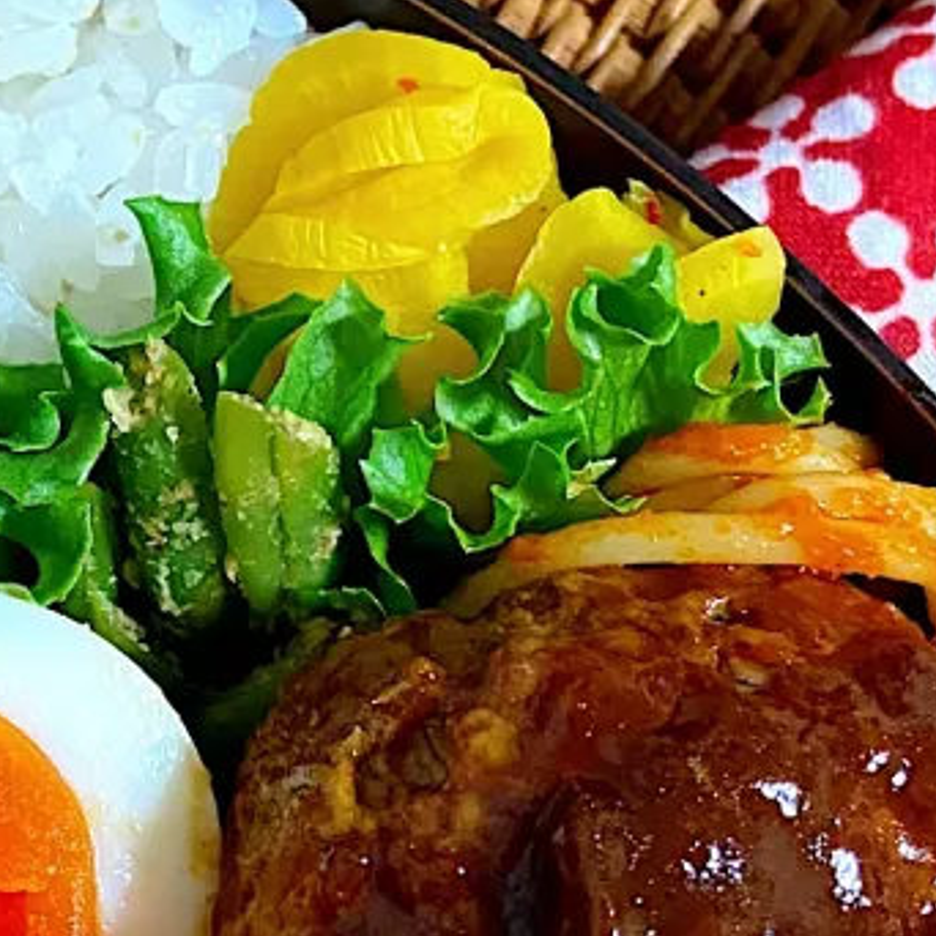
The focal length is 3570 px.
Q1. How far is the yellow flower-shaped pickle near (381, 176) from me, looking through this camera? Roughly is fine. Say it as you would aloud.
A1. twenty-eight centimetres

Q2. depth of the point at (390, 12)
Roughly is fine. Say it as you would aloud.
A2. twenty-nine centimetres

Q3. Where along the depth axis is the point at (907, 570), counting from the camera? Roughly is fine. Say it as you would aloud.
A3. twenty-six centimetres

Q4. Tell me the distance from the camera to the point at (392, 570). Roughly is fine. Say it as you would aloud.
A4. twenty-seven centimetres

